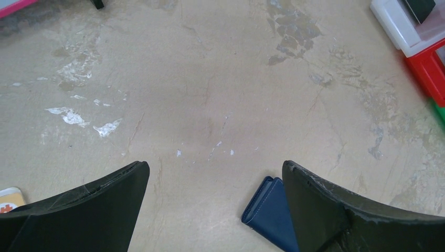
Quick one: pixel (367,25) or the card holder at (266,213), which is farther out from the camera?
pixel (367,25)
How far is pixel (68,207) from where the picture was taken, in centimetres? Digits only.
7.3
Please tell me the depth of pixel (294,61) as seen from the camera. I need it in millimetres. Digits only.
346
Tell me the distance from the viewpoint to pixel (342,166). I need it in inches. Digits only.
14.5
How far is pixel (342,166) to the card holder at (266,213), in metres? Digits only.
0.159
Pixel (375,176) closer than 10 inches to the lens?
No
